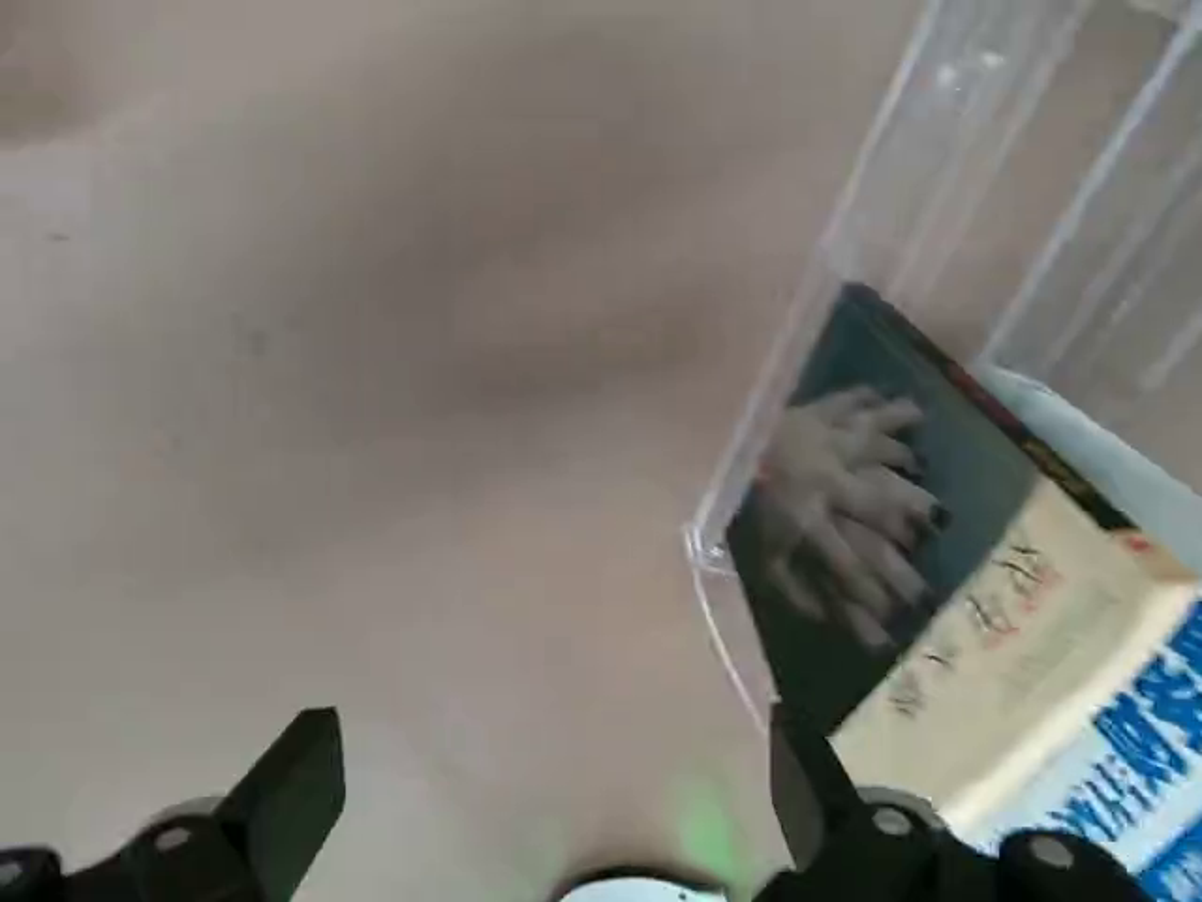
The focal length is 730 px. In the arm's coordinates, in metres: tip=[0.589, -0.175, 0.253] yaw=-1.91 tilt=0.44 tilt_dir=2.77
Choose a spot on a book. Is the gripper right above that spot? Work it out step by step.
Book: at (885, 544)
Going straight down, the gripper lands at: (594, 307)
Error right in the image ≈ 0.122 m
Error up in the image ≈ -0.059 m
Image right, in the arm's axes = (cos(yaw), sin(yaw)) = (cos(-1.91), sin(-1.91)) = (-0.333, -0.943)
Image up, in the arm's axes = (-sin(yaw), cos(yaw)) = (0.943, -0.333)
Move = error right × image right + error up × image up = 0.122 × (-0.333, -0.943) + (-0.059) × (0.943, -0.333) = (-0.096, -0.095) m
Goal = tip + move = (0.589, -0.175) + (-0.096, -0.095) = (0.493, -0.270) m
Distance to move = √((-0.096)² + (-0.095)²) = 0.135 m
Lined up (within 0.02 m)? 0.135 ≥ 0.02, so no
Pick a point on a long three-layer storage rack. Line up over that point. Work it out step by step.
Long three-layer storage rack: at (1024, 177)
Going straight down, the gripper lands at: (594, 307)
Error right in the image ≈ 0.195 m
Error up in the image ≈ 0.063 m
Image right, in the arm's axes = (cos(yaw), sin(yaw)) = (cos(-1.91), sin(-1.91)) = (-0.333, -0.943)
Image up, in the arm's axes = (-sin(yaw), cos(yaw)) = (0.943, -0.333)
Move = error right × image right + error up × image up = 0.195 × (-0.333, -0.943) + 0.063 × (0.943, -0.333) = (-0.006, -0.205) m
Goal = tip + move = (0.589, -0.175) + (-0.006, -0.205) = (0.583, -0.380) m
Distance to move = √((-0.006)² + (-0.205)²) = 0.205 m
Lined up before the move (within 0.02 m)? 0.205 ≥ 0.02, so no
